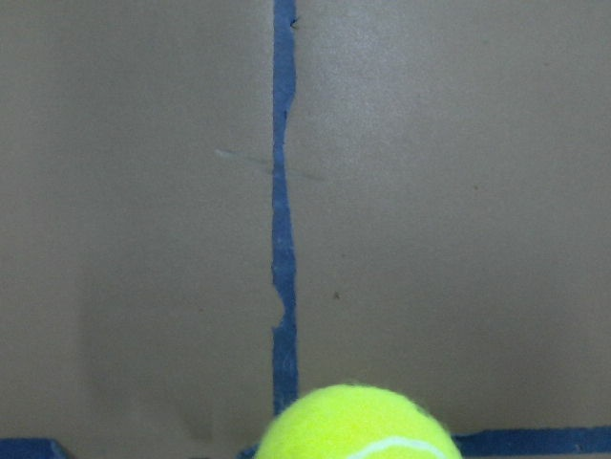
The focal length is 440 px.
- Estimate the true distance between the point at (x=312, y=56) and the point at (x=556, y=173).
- Around 4.7 in.
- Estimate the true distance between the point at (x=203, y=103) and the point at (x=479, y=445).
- Around 7.2 in.
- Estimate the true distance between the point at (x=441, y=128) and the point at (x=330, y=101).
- Around 2.0 in.
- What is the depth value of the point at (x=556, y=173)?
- I'd estimate 7.5 in.
